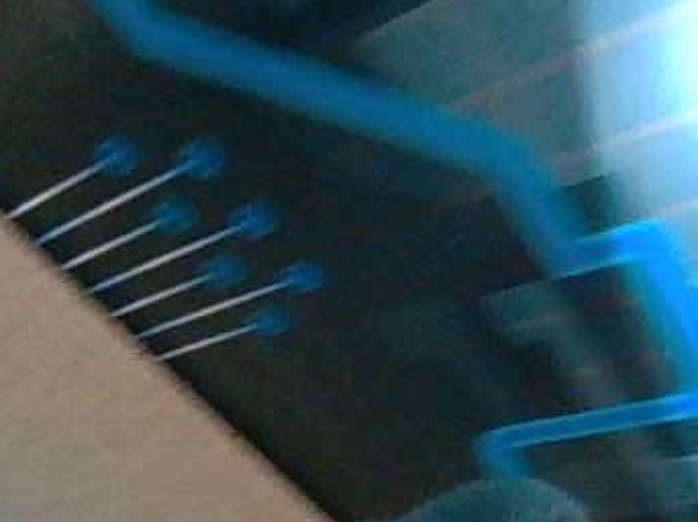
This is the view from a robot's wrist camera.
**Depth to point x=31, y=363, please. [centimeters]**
Looks like 41.8 cm.

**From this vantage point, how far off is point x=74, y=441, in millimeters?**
Roughly 423 mm from the viewpoint.

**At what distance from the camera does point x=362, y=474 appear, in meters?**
Its depth is about 0.493 m.

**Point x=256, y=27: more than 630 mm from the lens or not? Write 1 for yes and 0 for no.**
0

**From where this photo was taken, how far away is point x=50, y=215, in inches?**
That's 16.8 in.

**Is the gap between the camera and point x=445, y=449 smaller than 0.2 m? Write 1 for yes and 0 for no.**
0

